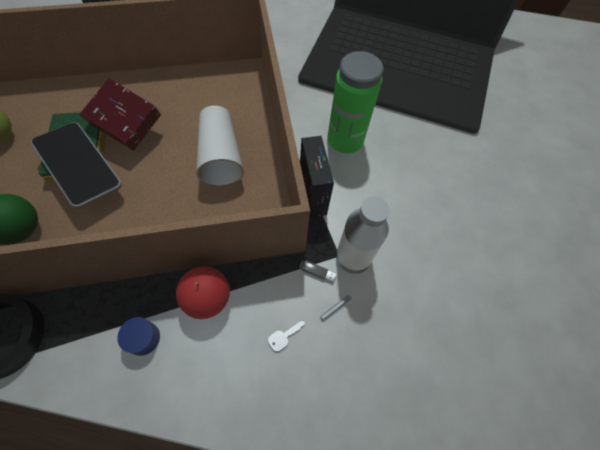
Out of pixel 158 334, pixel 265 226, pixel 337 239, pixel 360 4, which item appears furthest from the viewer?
pixel 360 4

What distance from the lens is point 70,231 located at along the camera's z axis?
510 mm

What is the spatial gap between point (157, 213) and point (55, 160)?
0.158 metres

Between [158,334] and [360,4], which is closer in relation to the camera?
[158,334]

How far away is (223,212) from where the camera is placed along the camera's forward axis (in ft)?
1.742

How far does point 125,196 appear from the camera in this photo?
1.763ft

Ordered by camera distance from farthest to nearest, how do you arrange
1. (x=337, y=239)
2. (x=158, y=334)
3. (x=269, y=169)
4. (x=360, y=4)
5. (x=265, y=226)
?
(x=360, y=4), (x=269, y=169), (x=337, y=239), (x=158, y=334), (x=265, y=226)

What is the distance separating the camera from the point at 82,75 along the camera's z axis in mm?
641

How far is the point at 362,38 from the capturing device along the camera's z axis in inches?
27.34

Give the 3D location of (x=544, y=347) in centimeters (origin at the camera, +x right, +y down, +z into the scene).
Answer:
(31.1, 15.6, 46.5)

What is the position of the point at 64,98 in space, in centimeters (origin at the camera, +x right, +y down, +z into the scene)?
(-39.8, -21.3, 61.6)

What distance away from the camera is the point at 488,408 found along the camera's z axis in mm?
432

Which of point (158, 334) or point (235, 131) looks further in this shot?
point (235, 131)

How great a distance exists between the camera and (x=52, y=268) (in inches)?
16.56

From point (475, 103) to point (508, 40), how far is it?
8.48 inches

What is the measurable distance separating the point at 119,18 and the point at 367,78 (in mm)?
404

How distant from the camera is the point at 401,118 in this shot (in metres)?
0.626

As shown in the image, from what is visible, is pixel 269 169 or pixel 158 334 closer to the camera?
pixel 158 334

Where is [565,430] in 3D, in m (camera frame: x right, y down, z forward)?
(0.308, 0.239, 0.425)

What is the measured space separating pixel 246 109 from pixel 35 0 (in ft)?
1.699

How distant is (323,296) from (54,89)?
0.574m

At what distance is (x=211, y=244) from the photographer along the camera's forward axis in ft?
1.437

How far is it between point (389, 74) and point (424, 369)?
493mm
